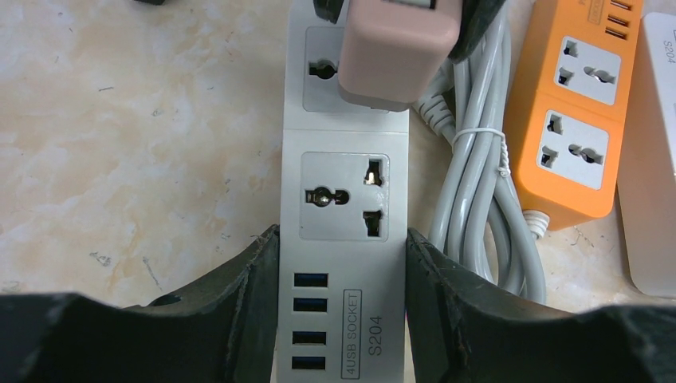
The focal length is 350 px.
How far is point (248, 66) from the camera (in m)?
0.196
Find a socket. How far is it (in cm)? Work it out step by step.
Pixel: (573, 141)
Opposite edges: (541, 137), (604, 161)
Size in the image = √((604 − 541)² + (161 − 137)²) = 67 px
Real size ≈ 3.4 cm
Depth = focal length × real size ÷ size in the image = 350 × 3.4 ÷ 67 = 17.8 cm
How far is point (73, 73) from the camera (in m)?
0.185
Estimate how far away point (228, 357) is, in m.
0.074
